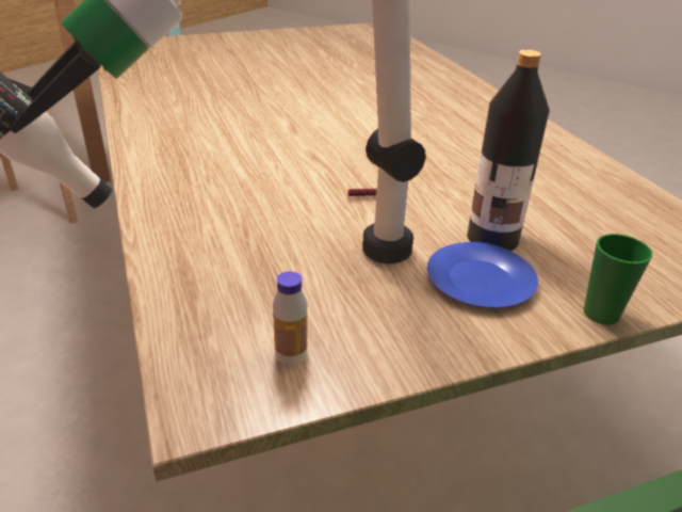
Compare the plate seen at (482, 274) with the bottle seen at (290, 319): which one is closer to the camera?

bottle

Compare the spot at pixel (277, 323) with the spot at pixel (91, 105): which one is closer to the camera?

spot at pixel (277, 323)

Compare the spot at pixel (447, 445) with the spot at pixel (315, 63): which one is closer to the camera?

spot at pixel (447, 445)

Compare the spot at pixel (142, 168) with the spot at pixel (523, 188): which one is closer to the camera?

spot at pixel (523, 188)

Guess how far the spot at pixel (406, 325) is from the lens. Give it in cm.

84.6

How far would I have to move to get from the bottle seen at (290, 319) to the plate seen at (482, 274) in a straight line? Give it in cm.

35.2

